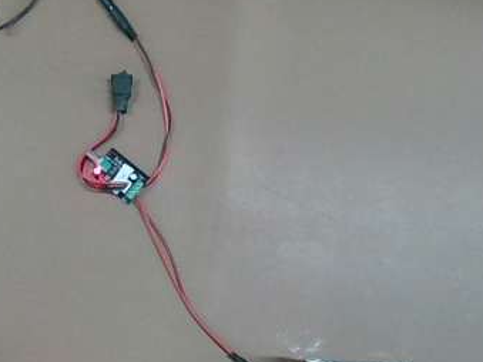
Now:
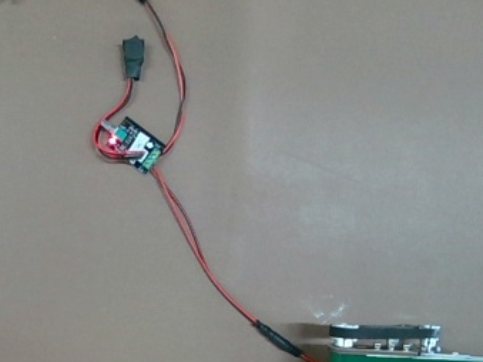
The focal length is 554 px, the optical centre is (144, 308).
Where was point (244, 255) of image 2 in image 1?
[223, 288]
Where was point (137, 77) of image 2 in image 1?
[124, 110]
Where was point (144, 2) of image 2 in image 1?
[134, 39]
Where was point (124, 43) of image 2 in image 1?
[113, 77]
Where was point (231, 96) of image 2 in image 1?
[215, 132]
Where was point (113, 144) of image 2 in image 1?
[97, 174]
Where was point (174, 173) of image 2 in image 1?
[157, 204]
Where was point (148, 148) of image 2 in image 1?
[132, 180]
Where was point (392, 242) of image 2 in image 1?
[369, 281]
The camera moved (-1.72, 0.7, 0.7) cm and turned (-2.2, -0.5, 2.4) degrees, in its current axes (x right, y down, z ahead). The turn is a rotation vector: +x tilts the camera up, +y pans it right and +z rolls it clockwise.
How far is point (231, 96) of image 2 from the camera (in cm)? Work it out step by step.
Match in image 1: (215, 132)
Lens distortion: small
Corrected for the turn = (215, 132) rotated by (2.2, 0.5, -2.4) degrees = (213, 105)
Parallax in x = 213 − 231 = -18 px
Pixels from centre = 213 − 144 = 69 px
Depth = (focal length × move right − pixels from centre × move ahead) / parallax = (554 × (-1.72) − 69 × 0.7) / (-18) = (-952.88 − 48.3) / (-18) = -1001.18 / (-18) = 55.6 cm
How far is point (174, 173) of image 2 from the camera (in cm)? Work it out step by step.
Match in image 1: (157, 204)
Lens distortion: small
Corrected for the turn = (157, 204) rotated by (2.2, 0.5, -2.4) degrees = (157, 181)
Parallax in x = 157 − 174 = -17 px
Pixels from centre = 157 − 144 = 13 px
Depth = (focal length × move right − pixels from centre × move ahead) / parallax = (554 × (-1.72) − 13 × 0.7) / (-17) = (-952.88 − 9.1) / (-17) = -961.98 / (-17) = 56.6 cm
